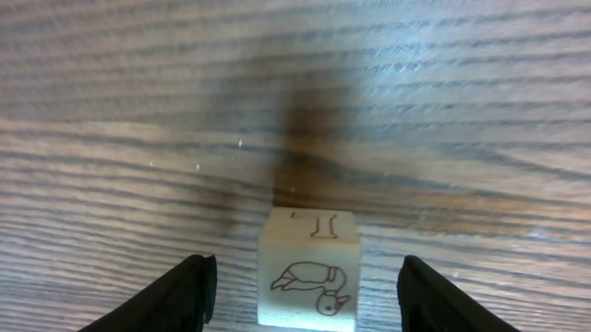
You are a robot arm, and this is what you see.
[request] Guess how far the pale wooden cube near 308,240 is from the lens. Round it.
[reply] 0.09 m
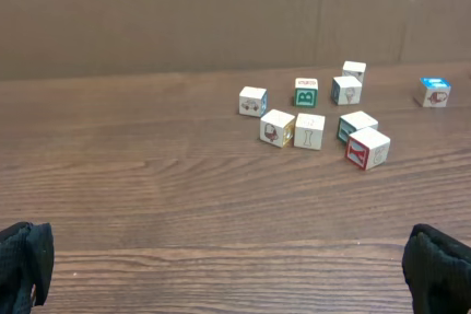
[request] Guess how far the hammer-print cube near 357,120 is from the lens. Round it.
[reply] 0.40 m
